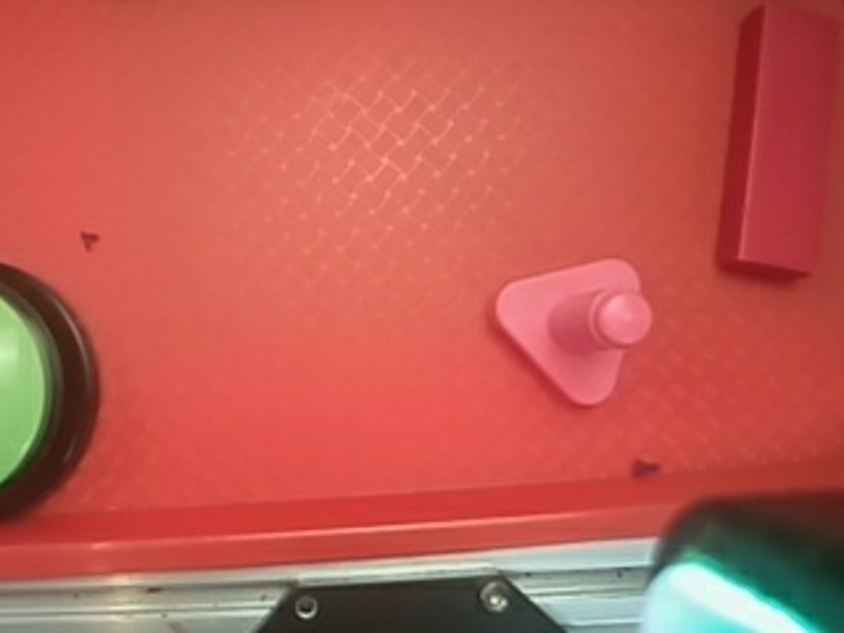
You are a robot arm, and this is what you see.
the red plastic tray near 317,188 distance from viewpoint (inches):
11.8
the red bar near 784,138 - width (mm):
35
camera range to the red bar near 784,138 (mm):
287
